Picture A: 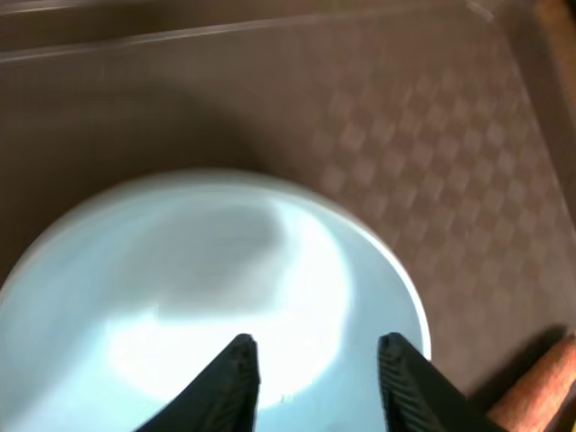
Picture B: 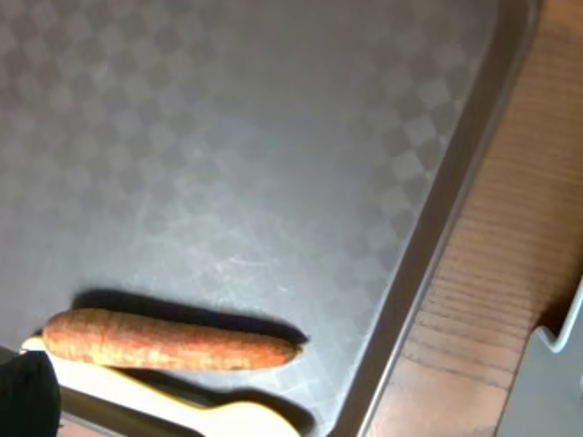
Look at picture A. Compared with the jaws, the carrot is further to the right in the image.
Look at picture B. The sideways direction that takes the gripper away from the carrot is right.
